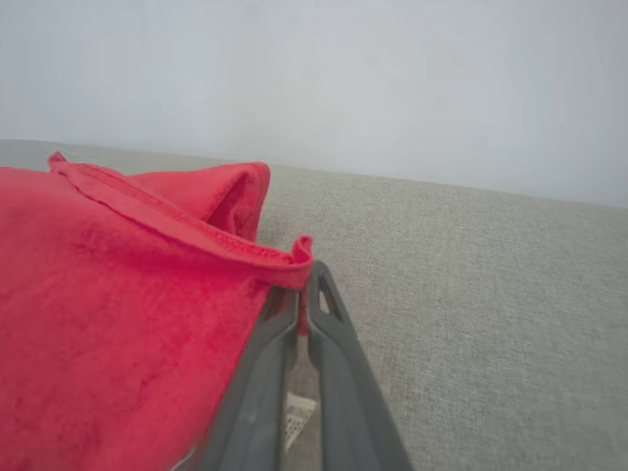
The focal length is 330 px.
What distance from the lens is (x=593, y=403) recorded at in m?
0.140

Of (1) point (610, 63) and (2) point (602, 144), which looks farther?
(2) point (602, 144)

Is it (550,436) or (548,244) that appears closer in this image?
(550,436)

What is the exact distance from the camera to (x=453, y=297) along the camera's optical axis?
7.58 inches

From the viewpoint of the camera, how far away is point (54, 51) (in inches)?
21.14

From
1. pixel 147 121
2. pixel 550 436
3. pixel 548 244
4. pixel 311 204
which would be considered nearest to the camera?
pixel 550 436

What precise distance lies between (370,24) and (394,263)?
314 millimetres

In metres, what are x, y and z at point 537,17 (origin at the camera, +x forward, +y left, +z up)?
(0.346, -0.229, 0.223)

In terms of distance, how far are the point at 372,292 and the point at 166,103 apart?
484mm

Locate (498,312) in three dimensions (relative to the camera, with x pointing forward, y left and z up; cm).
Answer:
(18.2, -10.4, -4.3)

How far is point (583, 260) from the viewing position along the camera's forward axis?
0.715ft

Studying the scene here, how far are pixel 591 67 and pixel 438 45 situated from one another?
161 mm

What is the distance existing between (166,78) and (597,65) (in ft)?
1.774

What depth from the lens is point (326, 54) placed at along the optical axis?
16.74 inches

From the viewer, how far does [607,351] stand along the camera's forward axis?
0.527 feet

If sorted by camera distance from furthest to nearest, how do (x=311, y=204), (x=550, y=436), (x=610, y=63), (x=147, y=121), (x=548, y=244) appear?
1. (x=147, y=121)
2. (x=610, y=63)
3. (x=311, y=204)
4. (x=548, y=244)
5. (x=550, y=436)

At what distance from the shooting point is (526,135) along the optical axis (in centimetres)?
40.3

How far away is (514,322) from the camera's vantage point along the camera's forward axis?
0.177 metres

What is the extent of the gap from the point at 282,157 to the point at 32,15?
1.452 ft

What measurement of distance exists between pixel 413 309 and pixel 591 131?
0.364 m

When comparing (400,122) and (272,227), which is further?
(400,122)

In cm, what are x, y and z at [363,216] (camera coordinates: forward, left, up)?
(26.8, -4.0, 1.5)

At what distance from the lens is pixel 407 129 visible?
0.443m
